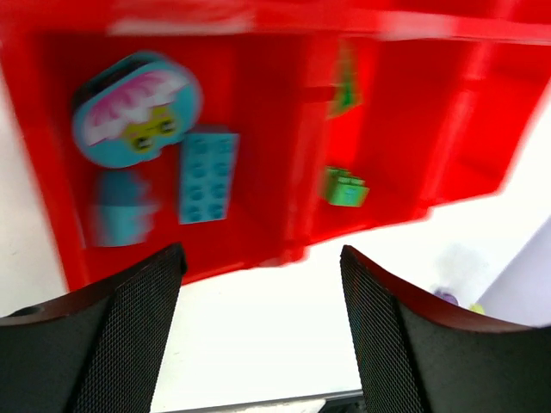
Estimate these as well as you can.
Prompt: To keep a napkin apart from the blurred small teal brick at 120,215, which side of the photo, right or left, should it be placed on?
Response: Right

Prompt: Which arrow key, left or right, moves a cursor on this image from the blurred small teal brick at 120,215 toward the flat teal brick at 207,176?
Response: Right

